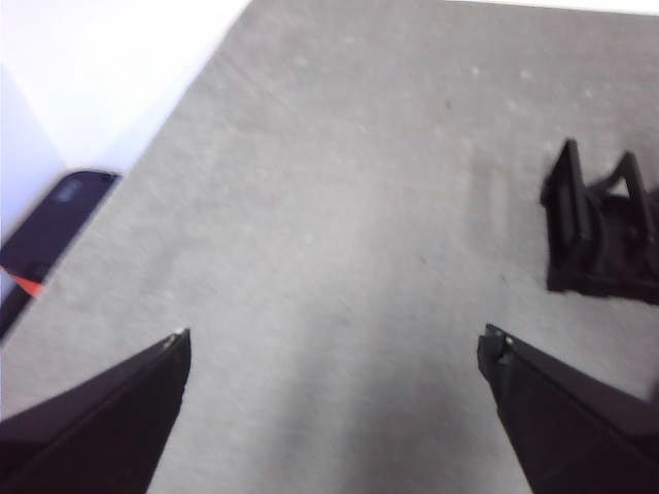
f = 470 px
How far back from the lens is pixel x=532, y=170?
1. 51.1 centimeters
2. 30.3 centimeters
1. 51.1 centimeters
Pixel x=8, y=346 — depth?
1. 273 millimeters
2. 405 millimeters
2. 405 millimeters
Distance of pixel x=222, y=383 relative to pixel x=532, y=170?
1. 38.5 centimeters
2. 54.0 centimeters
1. 38.5 centimeters
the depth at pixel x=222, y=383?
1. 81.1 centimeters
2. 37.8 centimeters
2. 37.8 centimeters
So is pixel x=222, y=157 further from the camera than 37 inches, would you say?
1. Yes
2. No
2. No
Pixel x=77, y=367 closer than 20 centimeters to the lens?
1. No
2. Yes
1. No
